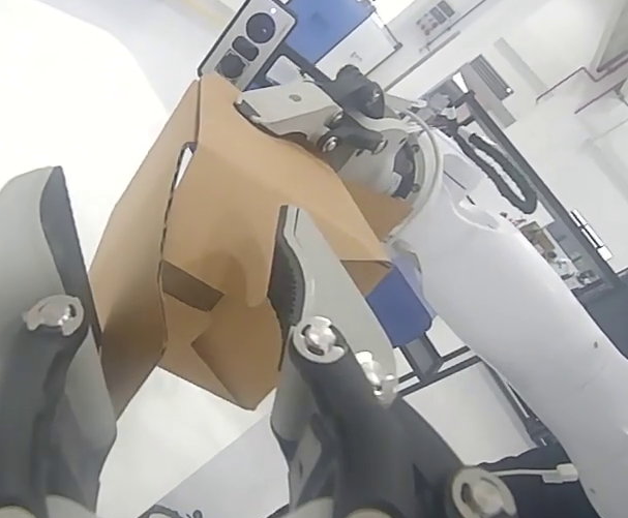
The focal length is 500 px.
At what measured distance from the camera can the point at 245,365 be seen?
16.9 cm

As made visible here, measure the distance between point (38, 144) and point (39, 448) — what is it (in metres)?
0.45

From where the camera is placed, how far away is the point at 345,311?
0.351 ft

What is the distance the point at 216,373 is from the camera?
171mm

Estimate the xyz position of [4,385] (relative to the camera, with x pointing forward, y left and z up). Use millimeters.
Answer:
(73, 50, -21)

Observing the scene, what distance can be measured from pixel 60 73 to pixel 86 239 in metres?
0.25

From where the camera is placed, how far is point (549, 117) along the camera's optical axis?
293.19 inches

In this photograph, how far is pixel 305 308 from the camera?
0.10m

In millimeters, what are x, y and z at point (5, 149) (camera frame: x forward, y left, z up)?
(389, 271, 97)

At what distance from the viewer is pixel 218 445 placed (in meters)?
0.43

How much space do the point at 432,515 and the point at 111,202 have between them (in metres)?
0.47

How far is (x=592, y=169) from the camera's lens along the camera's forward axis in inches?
289.82

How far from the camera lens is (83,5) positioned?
7.809 ft

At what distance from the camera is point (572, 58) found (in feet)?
23.68

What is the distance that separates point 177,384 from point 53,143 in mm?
268

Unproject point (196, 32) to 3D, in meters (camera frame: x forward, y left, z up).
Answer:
(3.682, 0.892, 1.778)
